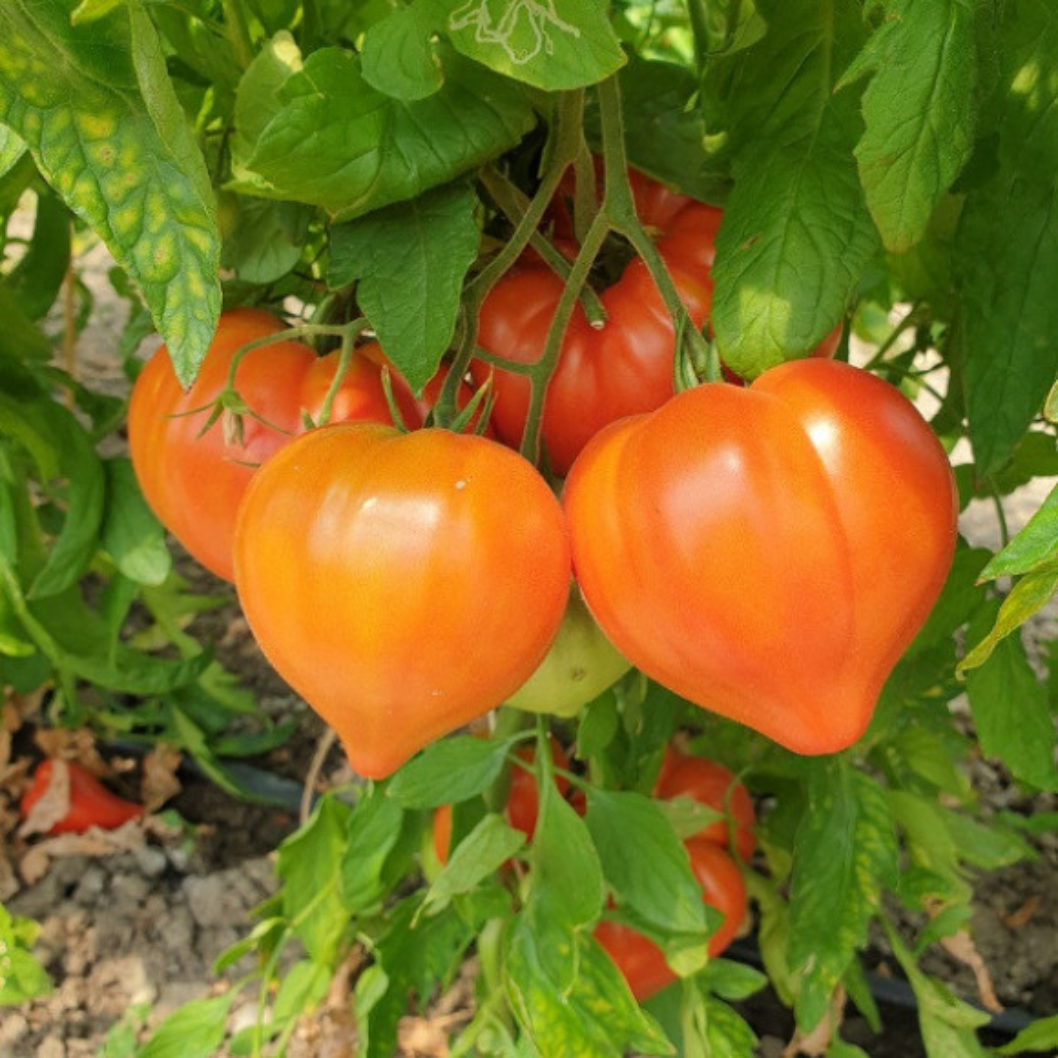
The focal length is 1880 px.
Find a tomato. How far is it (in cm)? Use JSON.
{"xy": [768, 546], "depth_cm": 41.9}
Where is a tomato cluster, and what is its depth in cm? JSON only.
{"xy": [546, 582], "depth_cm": 43.7}
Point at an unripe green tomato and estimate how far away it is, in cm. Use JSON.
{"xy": [571, 666], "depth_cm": 51.0}
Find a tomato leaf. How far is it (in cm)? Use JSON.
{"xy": [363, 128], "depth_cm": 44.4}
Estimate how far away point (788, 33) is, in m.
0.470
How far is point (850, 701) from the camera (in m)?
0.434
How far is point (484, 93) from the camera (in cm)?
46.2
